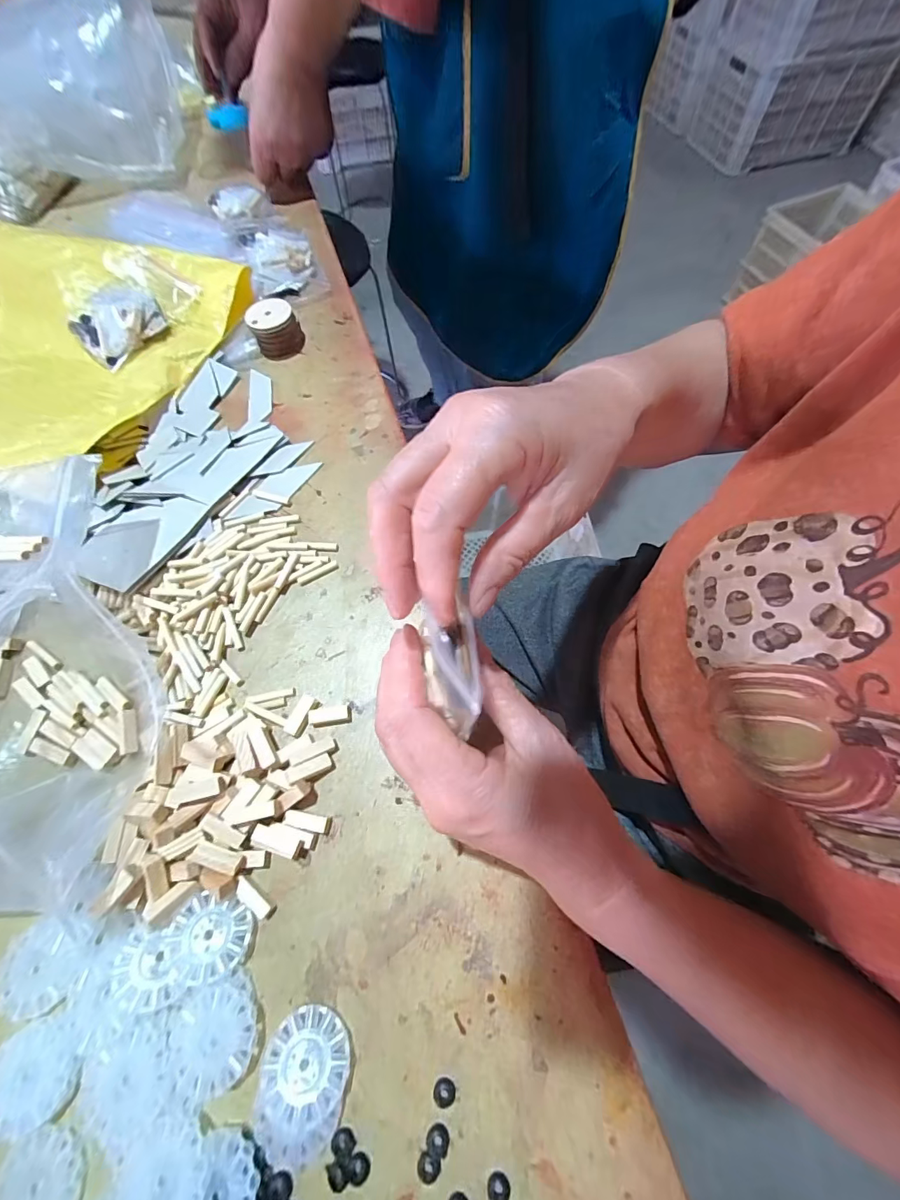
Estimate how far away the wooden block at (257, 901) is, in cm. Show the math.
Edge pixels: (236, 878), (272, 915)
True span: about 2.8 cm
Span in the image = sqrt((272 - 236)^2 + (915 - 878)^2) = 52 px
Focal length: about 430 px
Depth = focal length * true span / span in the image = 430 * 2.8 / 52 = 23.2 cm
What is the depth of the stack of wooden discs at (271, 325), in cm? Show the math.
Edge pixels: (260, 300), (289, 358)
True span: about 6.1 cm
Span in the image = sqrt((289 - 260)^2 + (358 - 300)^2) = 65 px
Depth = focal length * true span / span in the image = 430 * 6.1 / 65 = 40.4 cm
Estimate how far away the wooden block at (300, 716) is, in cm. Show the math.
Edge pixels: (311, 697), (289, 735)
True span: about 2.8 cm
Span in the image = sqrt((311 - 289)^2 + (735 - 697)^2) = 44 px
Depth = focal length * true span / span in the image = 430 * 2.8 / 44 = 27.4 cm
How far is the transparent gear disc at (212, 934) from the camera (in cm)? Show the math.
Edge pixels: (203, 893), (203, 986)
True span: about 4.8 cm
Span in the image = 986 - 893 = 93 px
Depth = focal length * true span / span in the image = 430 * 4.8 / 93 = 22.2 cm
